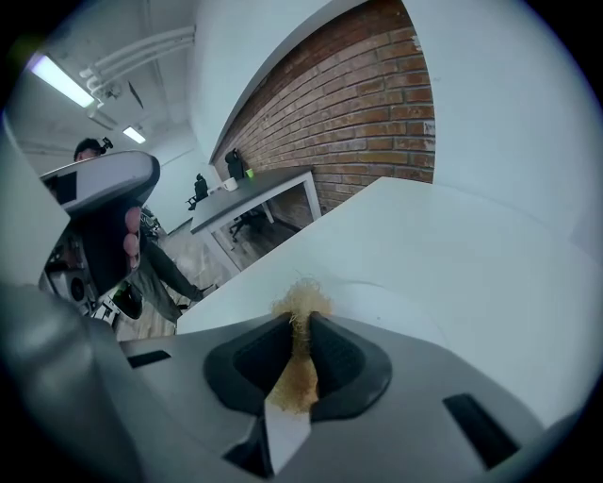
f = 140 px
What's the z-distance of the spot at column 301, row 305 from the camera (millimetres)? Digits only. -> 108
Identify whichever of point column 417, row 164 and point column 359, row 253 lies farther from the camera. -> point column 417, row 164
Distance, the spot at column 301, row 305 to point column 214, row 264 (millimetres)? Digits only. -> 2053
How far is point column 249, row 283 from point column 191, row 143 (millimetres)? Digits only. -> 5423
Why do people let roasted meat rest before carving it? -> Resting helps the meat hold on to its juices when it's cut.
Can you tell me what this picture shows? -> A gripper holds a tan, fuzzy-looking item over a white surface in a room with a brick wall panel, a table and a person off to the left.
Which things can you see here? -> Gripper, tan fuzzy item, white surface, table, chair, brick wall, person, ceiling lights.
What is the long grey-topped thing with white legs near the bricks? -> It's a table.
